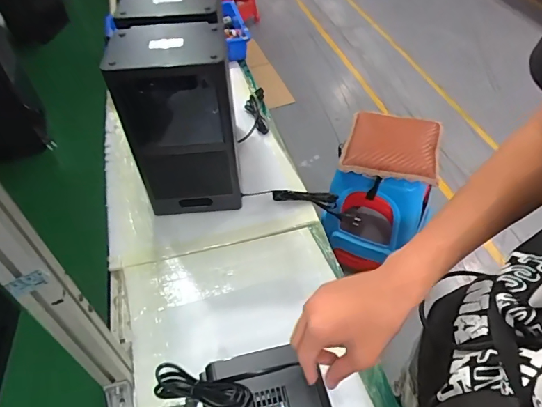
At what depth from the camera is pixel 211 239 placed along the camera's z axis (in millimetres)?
847

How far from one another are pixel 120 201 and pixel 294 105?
74.76 inches

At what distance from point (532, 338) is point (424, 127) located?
45.79 inches

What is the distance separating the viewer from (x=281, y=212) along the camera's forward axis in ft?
2.930

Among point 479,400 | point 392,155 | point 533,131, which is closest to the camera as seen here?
point 479,400

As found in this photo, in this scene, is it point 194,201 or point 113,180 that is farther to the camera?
point 113,180

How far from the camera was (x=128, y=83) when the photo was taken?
665 millimetres

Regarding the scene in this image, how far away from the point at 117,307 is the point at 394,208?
91.1 cm

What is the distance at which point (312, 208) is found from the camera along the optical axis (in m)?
0.901

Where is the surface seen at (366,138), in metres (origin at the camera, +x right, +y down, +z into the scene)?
(0.300, -0.205, 1.307)

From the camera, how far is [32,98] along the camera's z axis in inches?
39.99

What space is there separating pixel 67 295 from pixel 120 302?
30.3cm

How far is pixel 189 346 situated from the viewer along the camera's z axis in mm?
712

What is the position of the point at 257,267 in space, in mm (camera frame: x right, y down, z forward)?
(-27, 125, 814)

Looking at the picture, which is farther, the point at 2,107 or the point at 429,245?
the point at 2,107

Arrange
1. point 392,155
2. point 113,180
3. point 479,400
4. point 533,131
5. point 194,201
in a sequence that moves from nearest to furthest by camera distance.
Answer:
1. point 479,400
2. point 533,131
3. point 194,201
4. point 113,180
5. point 392,155

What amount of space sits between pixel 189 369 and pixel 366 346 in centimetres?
39.8

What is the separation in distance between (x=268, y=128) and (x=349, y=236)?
599 mm

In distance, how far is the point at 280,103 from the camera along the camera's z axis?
9.177 feet

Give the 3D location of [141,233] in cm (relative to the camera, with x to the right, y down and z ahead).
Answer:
(-27.3, 6.4, 87.6)

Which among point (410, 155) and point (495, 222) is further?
point (410, 155)

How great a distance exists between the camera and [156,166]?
791 millimetres

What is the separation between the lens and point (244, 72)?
130.9 cm
